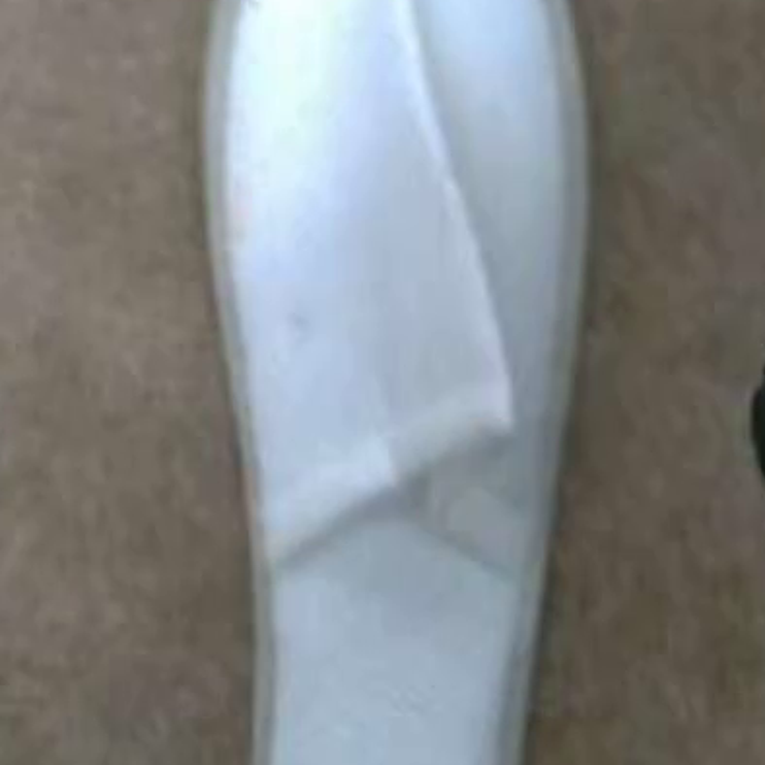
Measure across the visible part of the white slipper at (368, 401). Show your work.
Real size ≈ 10.4 cm
Edges: (235, 406), (567, 394)
Size in pixels = √((567 - 235)² + (406 - 394)²) = 332 px
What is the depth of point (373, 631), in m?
0.306
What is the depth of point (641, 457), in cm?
30.4
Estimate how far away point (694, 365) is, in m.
0.298
